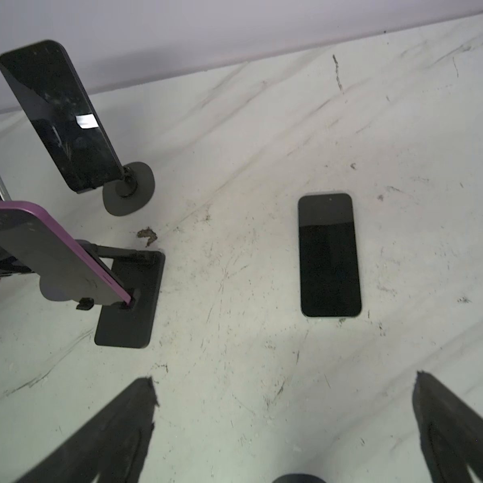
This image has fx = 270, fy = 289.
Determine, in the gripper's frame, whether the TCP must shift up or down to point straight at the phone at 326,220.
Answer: To aim directly at the phone at 326,220, the end effector must shift, in its own frame, down.
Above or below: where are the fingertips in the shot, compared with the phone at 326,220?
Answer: The fingertips appear below the phone at 326,220 in the shot.
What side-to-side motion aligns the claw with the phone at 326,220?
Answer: The left/right displacement of the phone at 326,220 relative to the tool tip is 62 millimeters to the right.
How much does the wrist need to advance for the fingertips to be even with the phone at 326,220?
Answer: Counting only the direction the gripper points, the phone at 326,220 is ahead of the jaw tips by 253 millimeters.
